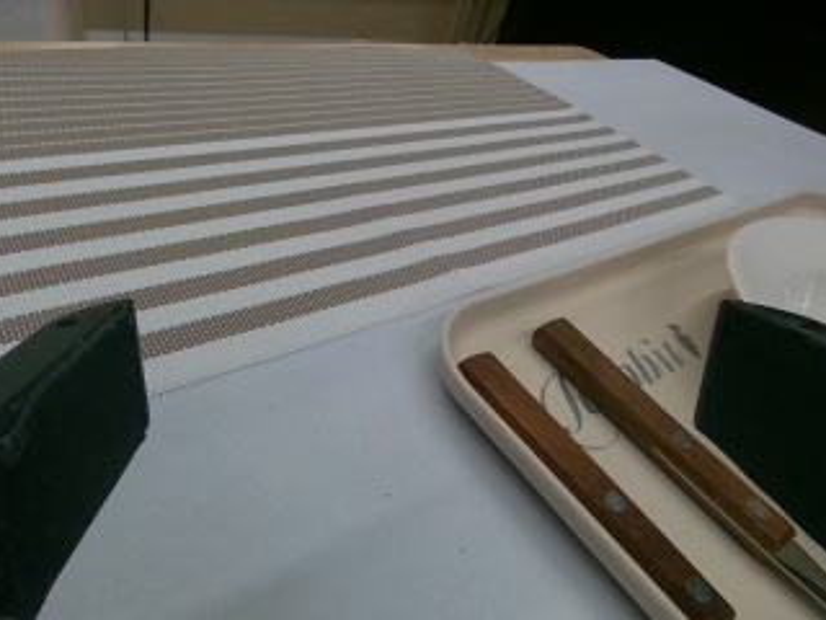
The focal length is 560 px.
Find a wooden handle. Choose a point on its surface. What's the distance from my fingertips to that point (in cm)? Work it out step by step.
Where the fingertips would meet: at (411, 320), depth ≈ 11.2 cm
Wooden handle: at (700, 474), depth ≈ 17.4 cm
Forward = object depth - fingertip depth = 17.4 - 11.2 = 6.2 cm
Right of the fingertips ≈ 9.7 cm
Down from the fingertips ≈ 4.9 cm
Distance = √(forward² + right² + down²) = √(6.2² + 9.7² + 4.9²) = 12.5 cm
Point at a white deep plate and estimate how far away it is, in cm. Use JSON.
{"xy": [814, 267], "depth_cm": 26.9}
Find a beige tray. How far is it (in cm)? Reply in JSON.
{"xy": [641, 298], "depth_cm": 26.1}
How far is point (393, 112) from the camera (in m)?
0.378
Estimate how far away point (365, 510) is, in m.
0.157
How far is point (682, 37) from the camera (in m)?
1.212
